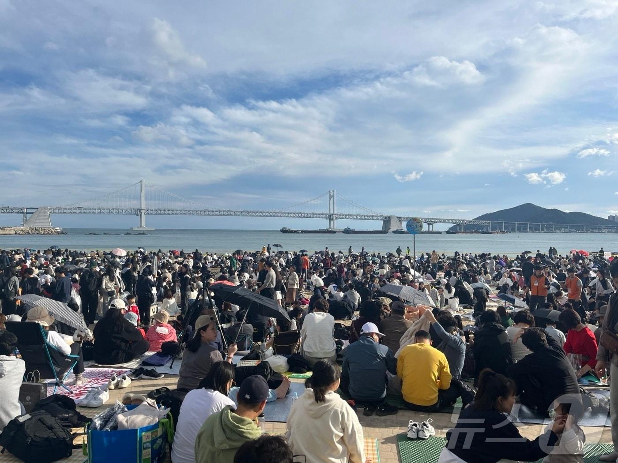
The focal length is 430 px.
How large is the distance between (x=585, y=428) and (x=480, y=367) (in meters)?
1.13

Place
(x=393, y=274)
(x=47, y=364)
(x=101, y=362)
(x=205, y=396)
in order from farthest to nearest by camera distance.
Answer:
(x=393, y=274) → (x=101, y=362) → (x=47, y=364) → (x=205, y=396)

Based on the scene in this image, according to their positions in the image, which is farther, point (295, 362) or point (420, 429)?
point (295, 362)

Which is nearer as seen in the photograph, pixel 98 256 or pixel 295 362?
pixel 295 362

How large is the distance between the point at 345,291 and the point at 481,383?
7.68m

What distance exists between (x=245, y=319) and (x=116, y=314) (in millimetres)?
1776

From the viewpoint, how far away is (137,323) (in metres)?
7.55

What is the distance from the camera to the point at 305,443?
8.29ft

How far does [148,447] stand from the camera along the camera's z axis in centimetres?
293

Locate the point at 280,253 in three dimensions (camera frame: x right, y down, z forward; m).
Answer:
(-1.34, 1.02, 19.77)

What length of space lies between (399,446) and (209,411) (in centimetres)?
169

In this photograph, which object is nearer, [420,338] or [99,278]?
[420,338]

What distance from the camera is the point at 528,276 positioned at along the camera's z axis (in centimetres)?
1234

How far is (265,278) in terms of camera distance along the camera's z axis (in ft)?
32.2

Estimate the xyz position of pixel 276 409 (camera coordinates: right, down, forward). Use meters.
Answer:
(-0.32, 1.77, 4.23)

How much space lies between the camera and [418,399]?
13.5ft

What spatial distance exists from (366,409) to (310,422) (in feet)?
5.97

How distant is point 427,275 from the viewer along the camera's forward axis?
51.7 feet

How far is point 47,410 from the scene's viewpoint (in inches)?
141

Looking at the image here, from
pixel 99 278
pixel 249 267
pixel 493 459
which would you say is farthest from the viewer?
pixel 249 267

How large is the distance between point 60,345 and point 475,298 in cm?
873

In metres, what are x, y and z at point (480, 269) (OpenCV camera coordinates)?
(6.04, 1.33, 14.98)

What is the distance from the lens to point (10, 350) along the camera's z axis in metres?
3.59
